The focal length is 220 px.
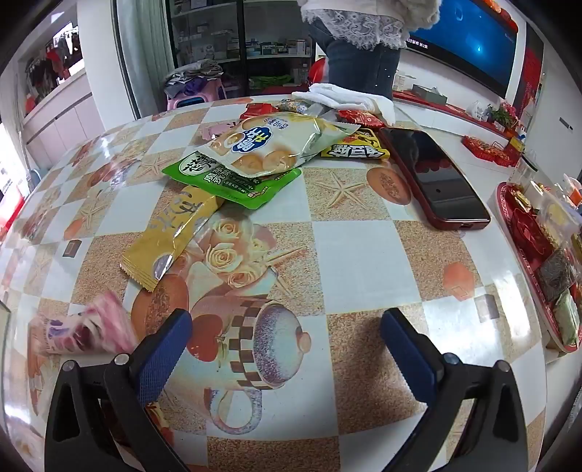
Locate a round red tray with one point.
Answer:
[524,251]

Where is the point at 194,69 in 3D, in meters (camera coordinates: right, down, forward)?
(-0.456, -0.884, 0.777)

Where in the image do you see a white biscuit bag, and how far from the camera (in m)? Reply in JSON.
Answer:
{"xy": [269, 145], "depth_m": 0.179}

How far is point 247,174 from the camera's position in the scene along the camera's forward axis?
16.7cm

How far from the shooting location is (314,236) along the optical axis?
6.11 inches

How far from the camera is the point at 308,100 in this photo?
27.1 cm

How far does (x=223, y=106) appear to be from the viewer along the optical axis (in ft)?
1.056

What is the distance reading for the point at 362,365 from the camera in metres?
0.105

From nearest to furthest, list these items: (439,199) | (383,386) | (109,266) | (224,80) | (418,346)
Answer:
1. (418,346)
2. (383,386)
3. (109,266)
4. (439,199)
5. (224,80)

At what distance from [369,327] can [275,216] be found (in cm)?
10.1

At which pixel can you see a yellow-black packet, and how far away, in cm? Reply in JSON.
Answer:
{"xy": [353, 149], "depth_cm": 20.2}

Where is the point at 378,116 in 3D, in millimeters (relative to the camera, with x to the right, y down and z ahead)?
(127, -180, 250)

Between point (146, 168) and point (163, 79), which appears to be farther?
point (163, 79)

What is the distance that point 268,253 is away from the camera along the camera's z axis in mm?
147

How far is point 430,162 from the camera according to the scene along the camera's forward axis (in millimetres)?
198

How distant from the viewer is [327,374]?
10.3 centimetres

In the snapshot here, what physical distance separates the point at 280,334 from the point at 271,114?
0.677ft

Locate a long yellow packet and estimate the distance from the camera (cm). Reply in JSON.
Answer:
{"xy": [171, 232], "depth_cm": 14.1}

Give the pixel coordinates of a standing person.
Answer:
[360, 47]

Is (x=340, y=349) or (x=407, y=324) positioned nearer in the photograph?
(x=407, y=324)

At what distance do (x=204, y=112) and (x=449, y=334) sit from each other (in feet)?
1.415

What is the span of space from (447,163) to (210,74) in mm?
1156

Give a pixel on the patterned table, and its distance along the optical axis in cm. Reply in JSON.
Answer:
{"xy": [357, 254], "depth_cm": 14.6}
